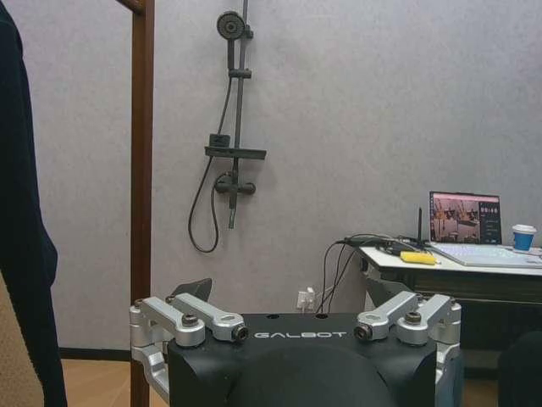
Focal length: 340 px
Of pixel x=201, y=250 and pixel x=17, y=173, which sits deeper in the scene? pixel x=201, y=250
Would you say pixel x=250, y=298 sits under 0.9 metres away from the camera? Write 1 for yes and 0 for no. 0
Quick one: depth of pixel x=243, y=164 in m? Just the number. 1.63
